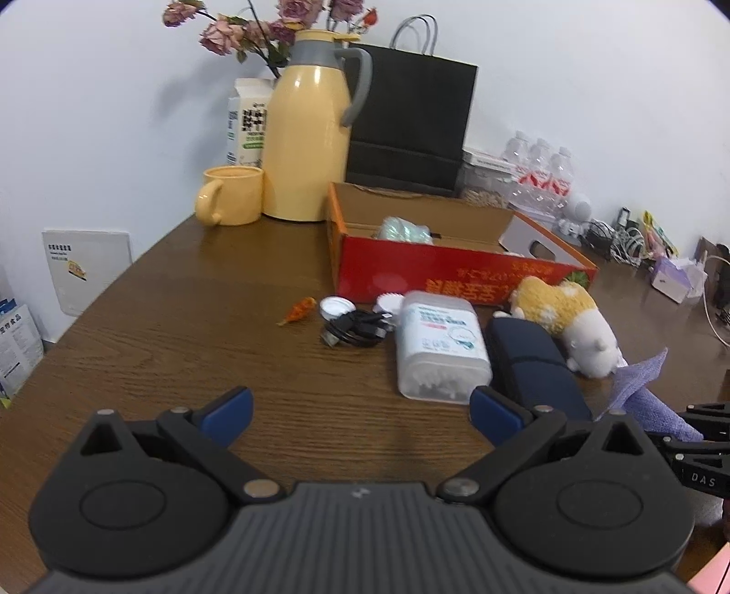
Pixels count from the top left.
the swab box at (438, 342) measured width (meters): 0.07
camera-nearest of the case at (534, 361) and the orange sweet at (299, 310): case
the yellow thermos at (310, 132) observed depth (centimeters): 46
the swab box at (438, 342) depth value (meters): 0.23
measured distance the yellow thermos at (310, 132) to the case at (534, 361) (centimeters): 42
